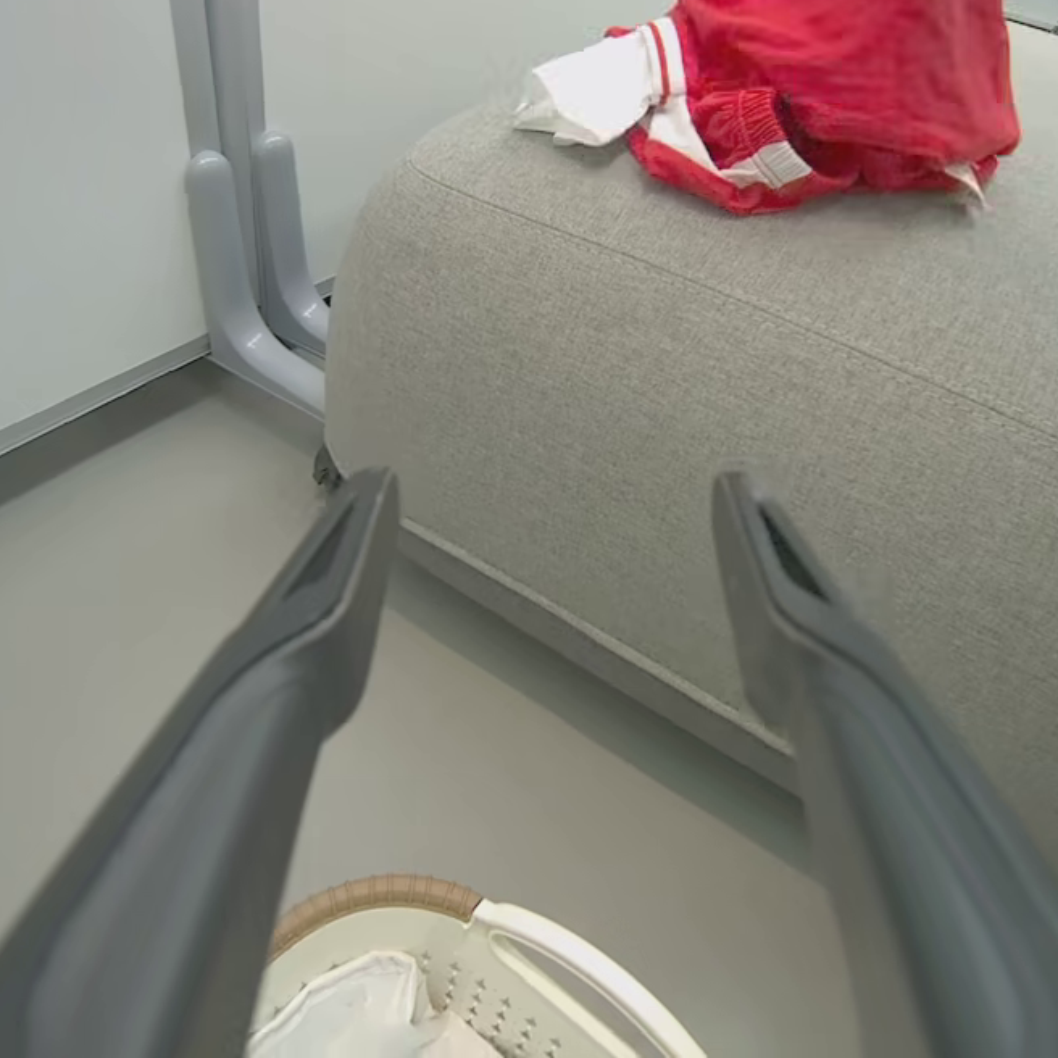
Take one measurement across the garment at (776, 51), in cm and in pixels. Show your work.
Real size ≈ 21.8 cm
Endpoints: (533, 75), (1005, 29)
Apparent size = √((1005 - 533)² + (75 - 29)²) = 474 px
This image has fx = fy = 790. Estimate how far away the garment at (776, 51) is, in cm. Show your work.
Distance = focal length · real size / apparent size = 790 · 21.8 / 474 = 36.3 cm
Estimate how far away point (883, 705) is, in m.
0.071
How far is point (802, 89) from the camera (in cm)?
35.3
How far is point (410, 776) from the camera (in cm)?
49.3
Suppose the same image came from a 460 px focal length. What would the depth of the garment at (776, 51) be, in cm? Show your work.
Distance = focal length · real size / apparent size = 460 · 21.8 / 474 = 21.2 cm
